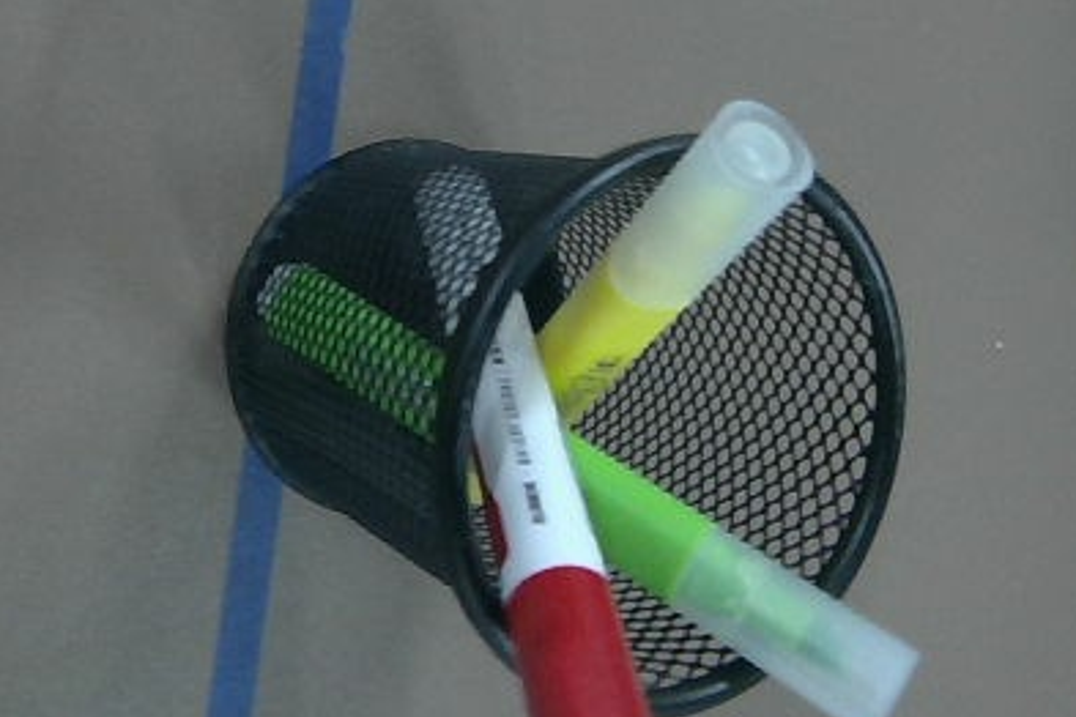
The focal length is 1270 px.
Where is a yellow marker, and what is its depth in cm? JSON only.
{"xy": [746, 168], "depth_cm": 17.6}
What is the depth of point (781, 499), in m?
0.231
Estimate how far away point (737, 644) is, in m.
0.198
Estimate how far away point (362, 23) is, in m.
0.270
